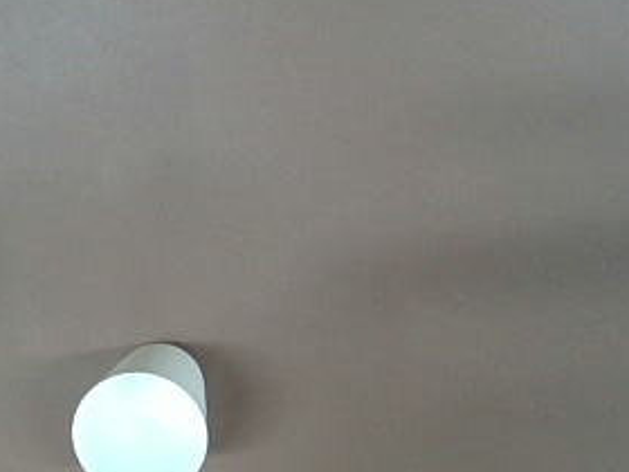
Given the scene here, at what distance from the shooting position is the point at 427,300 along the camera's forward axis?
0.56 metres

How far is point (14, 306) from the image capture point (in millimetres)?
553

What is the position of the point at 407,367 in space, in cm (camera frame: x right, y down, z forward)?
(5.9, 8.4, 56.7)

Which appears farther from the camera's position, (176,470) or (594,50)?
(594,50)

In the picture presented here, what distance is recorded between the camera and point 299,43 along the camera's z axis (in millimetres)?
524

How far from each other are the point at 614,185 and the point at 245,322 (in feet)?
0.80

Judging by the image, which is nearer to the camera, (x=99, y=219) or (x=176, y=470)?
(x=176, y=470)

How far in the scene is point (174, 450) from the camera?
19.11 inches

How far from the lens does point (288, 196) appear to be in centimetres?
54.3

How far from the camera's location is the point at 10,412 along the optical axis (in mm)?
567

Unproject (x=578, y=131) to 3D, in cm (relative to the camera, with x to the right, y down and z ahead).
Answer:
(15.9, -6.3, 54.0)

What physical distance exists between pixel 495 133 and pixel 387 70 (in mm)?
76

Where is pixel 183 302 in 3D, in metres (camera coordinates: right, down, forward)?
(-0.085, 0.042, 0.555)

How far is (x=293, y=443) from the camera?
57.6 centimetres

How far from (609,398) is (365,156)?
22.3 centimetres

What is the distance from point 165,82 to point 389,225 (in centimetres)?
16.5

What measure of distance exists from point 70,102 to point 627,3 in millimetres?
339

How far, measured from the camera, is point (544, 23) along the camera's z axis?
0.53 m

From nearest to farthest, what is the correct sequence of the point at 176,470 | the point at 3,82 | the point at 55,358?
the point at 176,470
the point at 3,82
the point at 55,358

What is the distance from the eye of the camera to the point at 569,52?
53.0 cm

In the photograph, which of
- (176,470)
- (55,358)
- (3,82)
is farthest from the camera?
(55,358)

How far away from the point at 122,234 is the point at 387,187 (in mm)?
169

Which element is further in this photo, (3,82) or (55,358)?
(55,358)
